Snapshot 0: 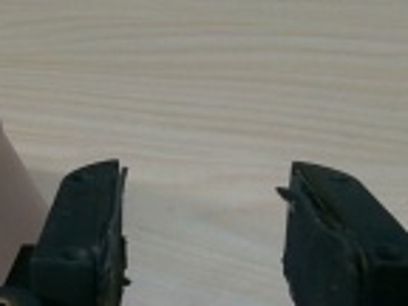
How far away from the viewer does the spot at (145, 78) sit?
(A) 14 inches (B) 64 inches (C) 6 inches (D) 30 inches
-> A
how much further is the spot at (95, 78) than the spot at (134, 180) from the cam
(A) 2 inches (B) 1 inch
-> A
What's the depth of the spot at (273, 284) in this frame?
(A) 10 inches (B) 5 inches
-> A
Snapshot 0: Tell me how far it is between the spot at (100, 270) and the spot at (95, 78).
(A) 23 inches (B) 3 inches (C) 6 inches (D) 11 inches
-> D
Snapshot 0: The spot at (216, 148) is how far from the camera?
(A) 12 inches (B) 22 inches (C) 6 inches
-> A
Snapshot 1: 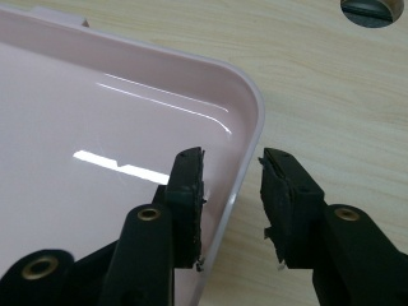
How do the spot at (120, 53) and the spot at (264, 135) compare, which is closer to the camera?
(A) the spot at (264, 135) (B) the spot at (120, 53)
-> B
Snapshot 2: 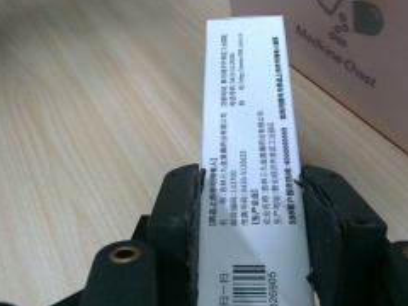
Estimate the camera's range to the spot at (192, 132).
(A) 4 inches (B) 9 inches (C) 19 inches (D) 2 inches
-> B
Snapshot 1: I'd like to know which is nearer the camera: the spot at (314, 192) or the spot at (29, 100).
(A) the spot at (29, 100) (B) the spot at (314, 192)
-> B
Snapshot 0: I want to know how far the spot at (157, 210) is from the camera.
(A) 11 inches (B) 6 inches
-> A
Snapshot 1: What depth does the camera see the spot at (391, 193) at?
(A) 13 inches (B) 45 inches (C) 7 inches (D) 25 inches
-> C
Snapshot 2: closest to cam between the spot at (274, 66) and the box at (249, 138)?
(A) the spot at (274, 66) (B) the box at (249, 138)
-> B
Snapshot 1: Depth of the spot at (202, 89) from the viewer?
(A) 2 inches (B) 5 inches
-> B
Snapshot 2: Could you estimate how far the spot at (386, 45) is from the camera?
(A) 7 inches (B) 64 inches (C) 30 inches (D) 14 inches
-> A
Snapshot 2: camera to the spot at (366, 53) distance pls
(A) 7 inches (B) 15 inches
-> A
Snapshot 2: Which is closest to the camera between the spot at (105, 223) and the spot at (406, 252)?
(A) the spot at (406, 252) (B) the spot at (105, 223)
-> A
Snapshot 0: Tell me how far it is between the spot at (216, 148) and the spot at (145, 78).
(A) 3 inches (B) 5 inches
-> A
